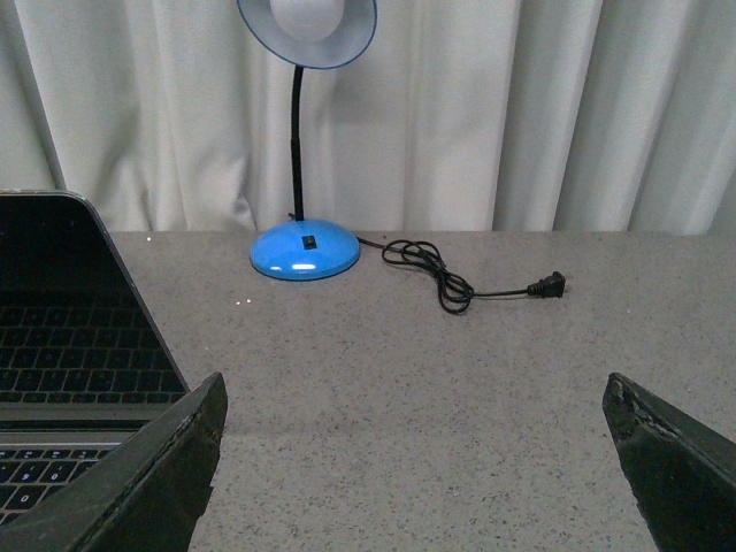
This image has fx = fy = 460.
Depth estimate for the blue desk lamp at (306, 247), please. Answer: 56.5 cm.
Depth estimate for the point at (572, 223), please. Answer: 69.6 cm.
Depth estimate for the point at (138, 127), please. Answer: 62.8 cm.
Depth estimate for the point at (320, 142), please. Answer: 60.4 cm.
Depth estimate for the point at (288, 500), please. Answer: 30.2 cm.
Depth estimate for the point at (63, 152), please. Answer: 60.7 cm.
